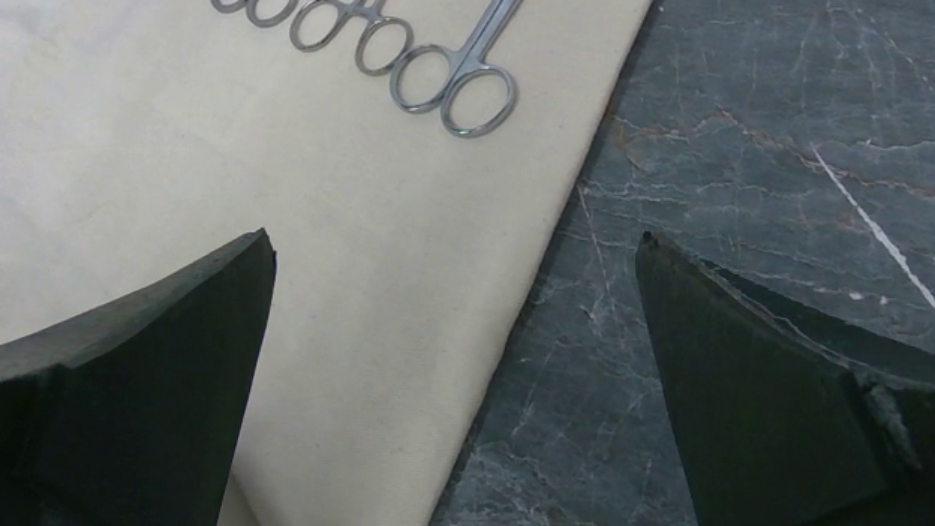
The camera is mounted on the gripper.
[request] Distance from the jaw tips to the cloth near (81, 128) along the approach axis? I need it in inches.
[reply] ~5.1 in
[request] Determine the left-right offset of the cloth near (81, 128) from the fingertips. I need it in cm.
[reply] Left by 18.1 cm
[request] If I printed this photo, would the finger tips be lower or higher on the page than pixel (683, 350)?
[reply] Higher
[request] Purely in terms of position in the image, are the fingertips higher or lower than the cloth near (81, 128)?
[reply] Lower
